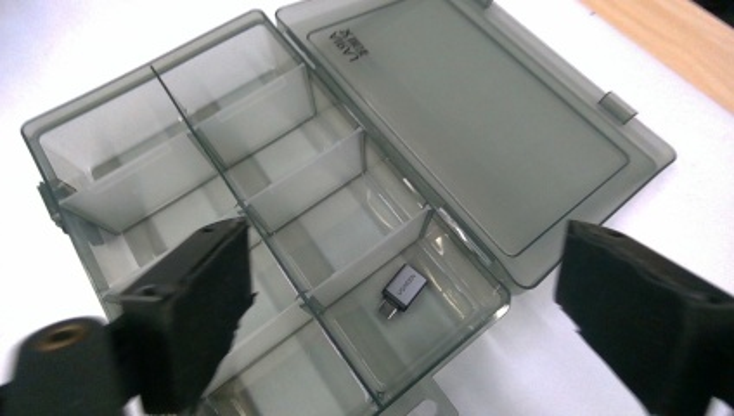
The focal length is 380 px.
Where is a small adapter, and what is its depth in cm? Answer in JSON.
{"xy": [400, 290], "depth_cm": 17.7}
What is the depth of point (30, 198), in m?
0.208
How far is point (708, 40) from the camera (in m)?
0.264
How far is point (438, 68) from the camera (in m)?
0.235
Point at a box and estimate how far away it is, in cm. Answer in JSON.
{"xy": [454, 167], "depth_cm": 20.8}
